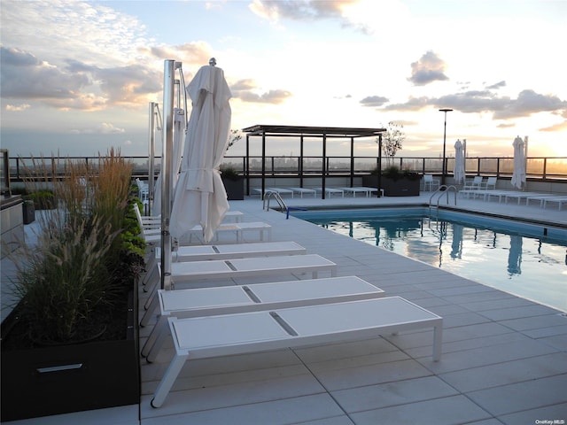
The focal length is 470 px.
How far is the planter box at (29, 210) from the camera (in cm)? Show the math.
Endpoints: (28, 200), (29, 224)
Physical span ≈ 41.5 cm
Span in the image = sqrt((29 - 28)^2 + (224 - 200)^2) = 24 px
Depth = focal length * physical span / span in the image = 470 * 41.5 / 24 = 812.7 cm
